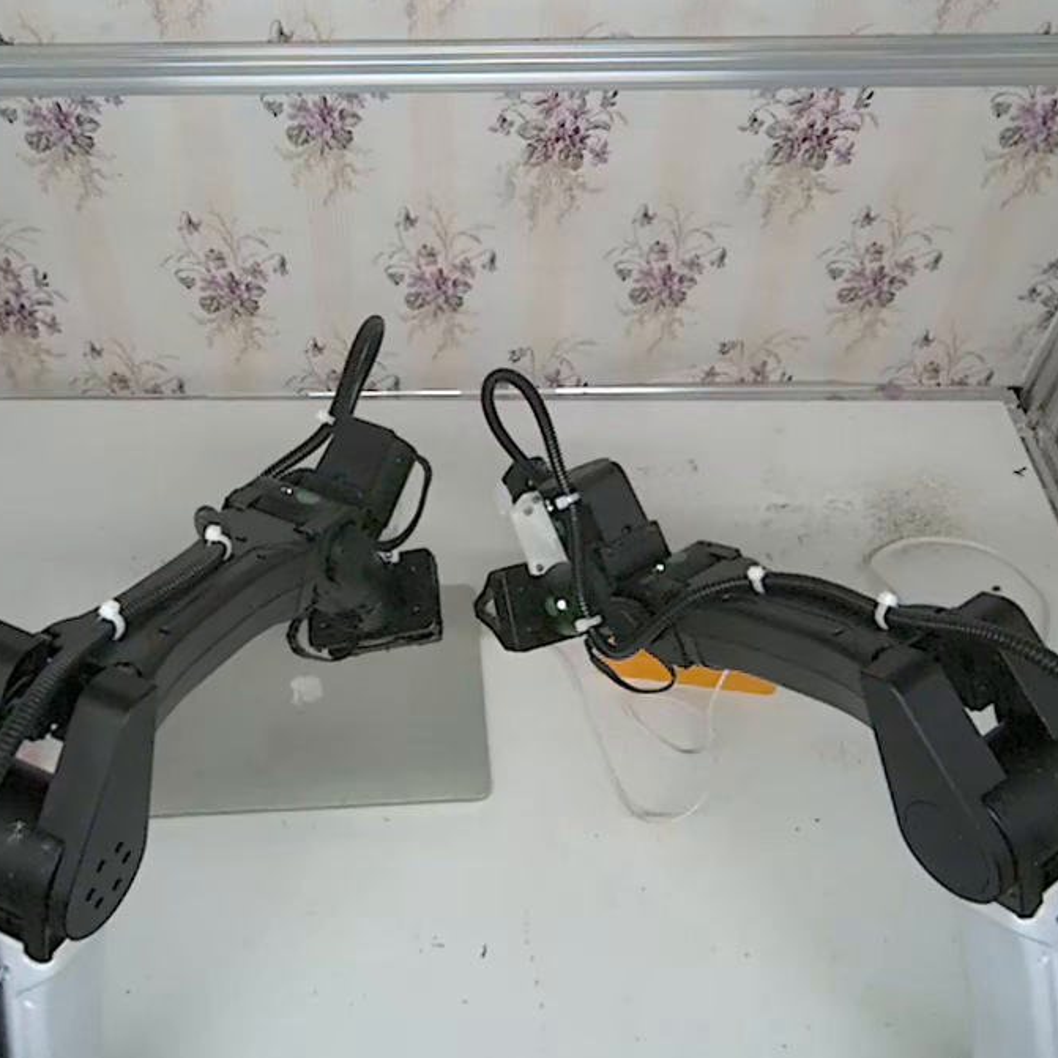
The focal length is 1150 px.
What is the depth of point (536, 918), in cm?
87.1
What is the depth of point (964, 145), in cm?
106.2
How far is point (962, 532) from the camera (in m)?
1.11
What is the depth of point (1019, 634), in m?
0.57
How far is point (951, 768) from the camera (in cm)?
53.7
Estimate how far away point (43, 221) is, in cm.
109.1
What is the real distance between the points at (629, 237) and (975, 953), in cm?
73.5
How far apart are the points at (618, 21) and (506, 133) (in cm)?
13.8
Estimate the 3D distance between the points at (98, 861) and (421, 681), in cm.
48.8
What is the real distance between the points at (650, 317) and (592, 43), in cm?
30.9
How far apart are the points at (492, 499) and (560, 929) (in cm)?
33.6
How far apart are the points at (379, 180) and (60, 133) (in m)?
0.29
